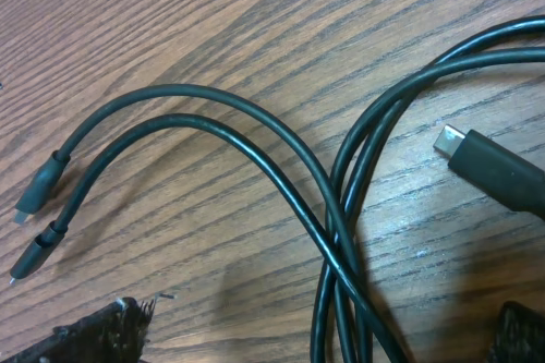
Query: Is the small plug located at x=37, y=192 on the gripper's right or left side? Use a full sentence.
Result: From the hand's current position, the small plug located at x=37, y=192 is to the left.
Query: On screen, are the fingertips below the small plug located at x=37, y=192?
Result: Yes.
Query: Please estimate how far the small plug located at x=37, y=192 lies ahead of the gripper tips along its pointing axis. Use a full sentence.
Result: The forward offset of the small plug located at x=37, y=192 from the gripper's fingertips along the gripper's pointing direction is 6.3 centimetres.
